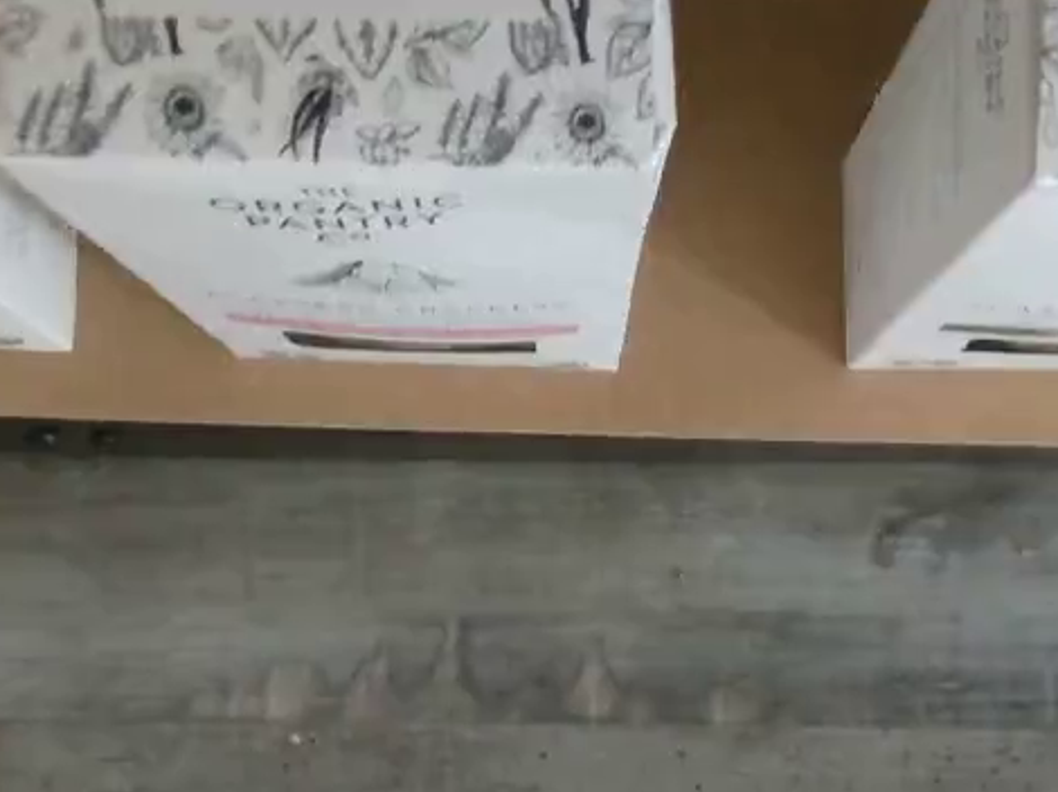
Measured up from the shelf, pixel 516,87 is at 7.3in.
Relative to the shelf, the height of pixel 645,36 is 7.3in.
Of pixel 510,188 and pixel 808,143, pixel 808,143 is lower.
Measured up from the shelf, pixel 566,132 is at 7.2in.
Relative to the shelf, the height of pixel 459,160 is 7.2in.
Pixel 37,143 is 7.1in above the shelf.
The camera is 16.6in above the shelf.
